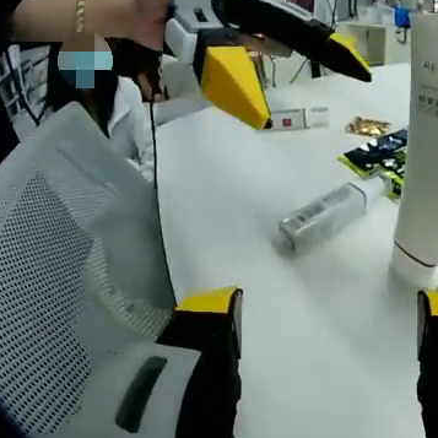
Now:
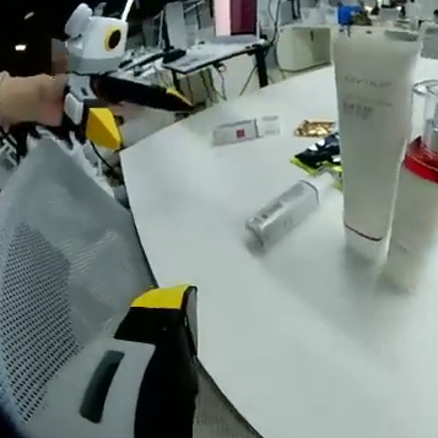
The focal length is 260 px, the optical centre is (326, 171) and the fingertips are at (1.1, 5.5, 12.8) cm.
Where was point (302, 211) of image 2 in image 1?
[345, 219]
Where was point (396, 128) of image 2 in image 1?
out of view
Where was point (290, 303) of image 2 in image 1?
[315, 324]
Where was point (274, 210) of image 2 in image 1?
[313, 213]
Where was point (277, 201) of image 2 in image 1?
[319, 203]
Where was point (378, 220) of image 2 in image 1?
[437, 242]
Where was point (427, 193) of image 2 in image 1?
out of view
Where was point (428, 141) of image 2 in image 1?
out of view
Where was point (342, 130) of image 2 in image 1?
[413, 130]
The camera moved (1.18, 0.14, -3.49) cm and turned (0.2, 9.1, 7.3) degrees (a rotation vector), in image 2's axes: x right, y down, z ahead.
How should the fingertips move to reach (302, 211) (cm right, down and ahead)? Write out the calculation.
In image 1: (345, 219)
Lens distortion: small
Corrected for the turn = (345, 219) rotated by (-0.2, -9.1, -7.3) degrees = (310, 220)
Disparity in y = 220 - 211 = 9 px, too small to triangulate
Depth by eye ≈ 28.0 cm
Right of the camera = (x - centre x) · depth / focal length = (302 - 326) · 28.0 / 260 = -2.6 cm
Down from the camera = (y - centre y) · depth / focal length = (211 - 171) · 28.0 / 260 = 4.3 cm
Offset = (right, down, depth) - fingertips = (-2.6, 4.3, 28.0) - (1.1, 5.5, 12.8) = (-3.7, -1.2, 15.2) cm
Between the fingers? no
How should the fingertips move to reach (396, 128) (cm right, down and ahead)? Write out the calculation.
In image 1: out of view, so can't triangulate
Depth by eye ≈ 15.4 cm
Right of the camera ≈ 4.3 cm
Down from the camera ≈ -2.7 cm
Offset = (right, down, depth) - fingertips = (4.3, -2.7, 15.4) - (1.1, 5.5, 12.8) = (3.2, -8.2, 2.6) cm
Between the fingers? no
